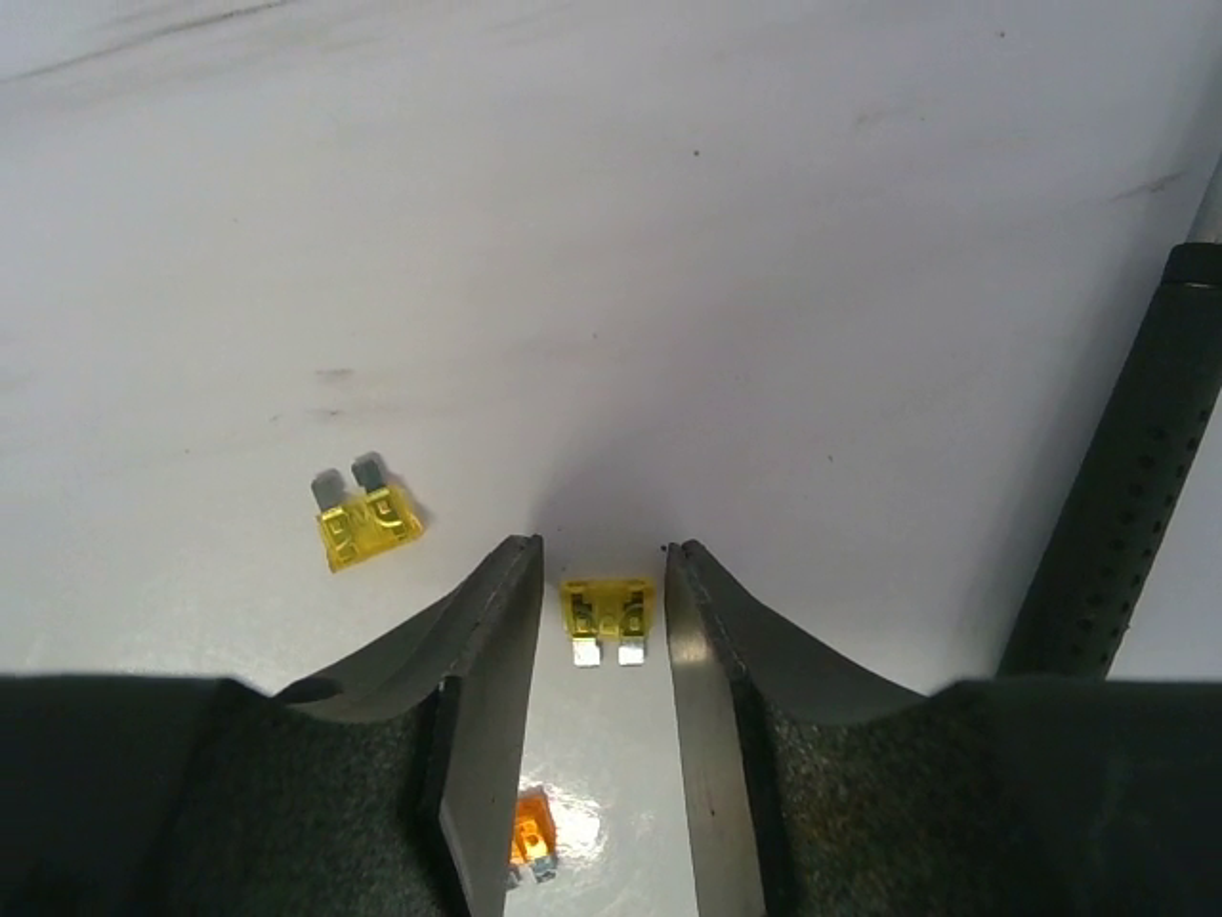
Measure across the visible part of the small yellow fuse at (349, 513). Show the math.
Actual size ~ 1.9 cm
Opposite edges: (319, 526), (404, 492)
Apparent size = sqrt((404 - 319)**2 + (526 - 492)**2) = 92 px
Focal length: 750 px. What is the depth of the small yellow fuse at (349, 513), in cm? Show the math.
Distance = focal length * actual size / apparent size = 750 * 1.9 / 92 = 15.5 cm
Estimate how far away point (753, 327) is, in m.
0.144
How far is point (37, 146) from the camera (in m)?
0.140
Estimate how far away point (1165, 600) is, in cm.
15.4
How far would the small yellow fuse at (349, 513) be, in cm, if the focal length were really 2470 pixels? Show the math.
Distance = focal length * actual size / apparent size = 2470 * 1.9 / 92 = 51.0 cm
